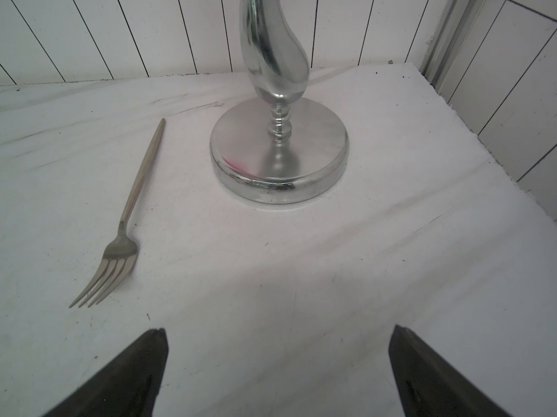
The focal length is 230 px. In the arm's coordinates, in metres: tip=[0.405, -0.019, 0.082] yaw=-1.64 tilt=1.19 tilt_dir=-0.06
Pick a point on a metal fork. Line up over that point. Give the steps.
Metal fork: pixel (121, 231)
Going straight down, the gripper lands at: (278, 372)
Gap right in the image ≈ -0.137 m
Gap up in the image ≈ 0.095 m
Image right, in the arm's axes = (cos(yaw), sin(yaw)) = (cos(-1.64), sin(-1.64)) = (-0.069, -0.998)
Image up, in the arm's axes = (-sin(yaw), cos(yaw)) = (0.998, -0.069)
Move = gap right × image right + gap up × image up = -0.137 × (-0.069, -0.998) + 0.095 × (0.998, -0.069) = (0.104, 0.130) m
Goal = tip + move = (0.405, -0.019) + (0.104, 0.130) = (0.509, 0.111) m
Length of the move = √(0.104² + 0.130²) = 0.166 m
Lined up already (within 0.02 m)? 0.166 ≥ 0.02, so no
